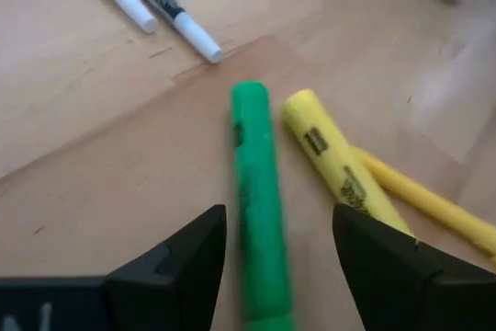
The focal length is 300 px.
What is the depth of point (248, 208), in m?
0.113
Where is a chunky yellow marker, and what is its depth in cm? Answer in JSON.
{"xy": [335, 170], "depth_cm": 12.6}
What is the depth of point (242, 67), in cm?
16.1
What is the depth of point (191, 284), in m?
0.067
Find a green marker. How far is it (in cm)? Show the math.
Location: (257, 184)
Edge pixels: (238, 208), (281, 204)
Size in pixels = sqrt((281 - 238)^2 + (208 - 204)^2) = 43 px
True size: about 1.7 cm
Distance = focal length * true size / size in pixels = 300 * 1.7 / 43 = 11.9 cm
